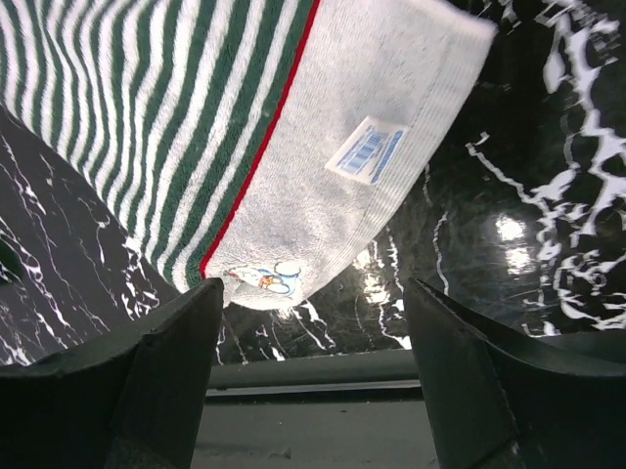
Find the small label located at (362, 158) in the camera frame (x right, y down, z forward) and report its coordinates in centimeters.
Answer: (2.6, -4.5, 21.7)
